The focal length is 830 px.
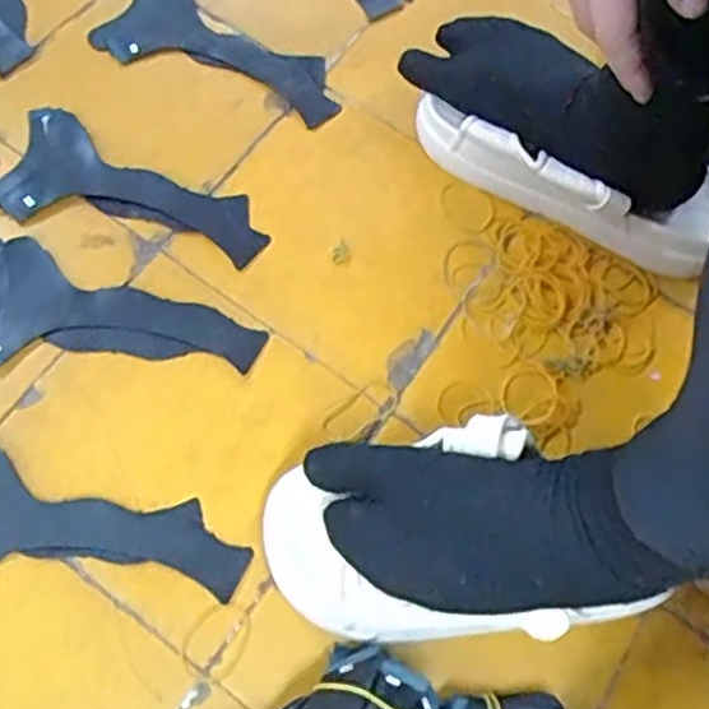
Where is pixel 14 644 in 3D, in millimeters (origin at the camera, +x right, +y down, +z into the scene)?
(-197, 167, 484)

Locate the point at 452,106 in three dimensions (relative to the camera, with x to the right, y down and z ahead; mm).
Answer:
(73, -186, 610)

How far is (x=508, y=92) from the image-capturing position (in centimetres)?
59.6

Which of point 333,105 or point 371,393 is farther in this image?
point 333,105

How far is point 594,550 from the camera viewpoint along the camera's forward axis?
0.459m

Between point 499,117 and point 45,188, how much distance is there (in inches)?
13.26

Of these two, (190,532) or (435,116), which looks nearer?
(190,532)

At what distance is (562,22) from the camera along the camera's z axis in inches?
28.99

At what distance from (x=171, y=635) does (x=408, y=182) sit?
0.356 m

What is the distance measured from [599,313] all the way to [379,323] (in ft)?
0.529

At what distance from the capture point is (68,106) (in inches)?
23.99

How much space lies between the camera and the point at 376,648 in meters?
0.487

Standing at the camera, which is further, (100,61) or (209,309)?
(100,61)

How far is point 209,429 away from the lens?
0.547 metres

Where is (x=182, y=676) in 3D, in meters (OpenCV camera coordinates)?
(-0.101, 0.187, 0.495)

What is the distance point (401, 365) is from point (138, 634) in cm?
24.0

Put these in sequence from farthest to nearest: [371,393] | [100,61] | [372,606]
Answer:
[100,61] → [371,393] → [372,606]

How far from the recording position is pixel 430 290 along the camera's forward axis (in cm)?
60.4

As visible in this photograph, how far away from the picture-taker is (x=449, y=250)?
0.615m

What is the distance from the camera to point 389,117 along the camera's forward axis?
64.7cm

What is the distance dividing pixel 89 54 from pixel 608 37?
1.376 feet

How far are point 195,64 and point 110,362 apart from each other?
25.8 cm

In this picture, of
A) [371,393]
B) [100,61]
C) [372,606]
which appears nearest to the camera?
[372,606]
